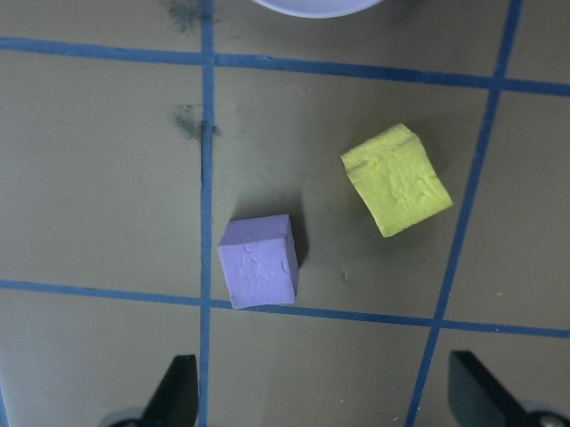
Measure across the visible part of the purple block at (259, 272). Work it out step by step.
Real size ≈ 7.7 cm
Edges: (253, 219), (263, 304)
Size in the image = sqrt((263 - 253)^2 + (304 - 219)^2) = 86 px
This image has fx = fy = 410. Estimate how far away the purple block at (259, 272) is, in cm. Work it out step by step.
Distance from the camera = focal length * real size / size in the image = 410 * 7.7 / 86 = 36.7 cm
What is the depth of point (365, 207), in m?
0.383
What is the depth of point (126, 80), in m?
0.348
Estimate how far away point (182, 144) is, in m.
0.367
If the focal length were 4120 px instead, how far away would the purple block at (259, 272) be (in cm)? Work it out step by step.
Distance from the camera = focal length * real size / size in the image = 4120 * 7.7 / 86 = 368.9 cm
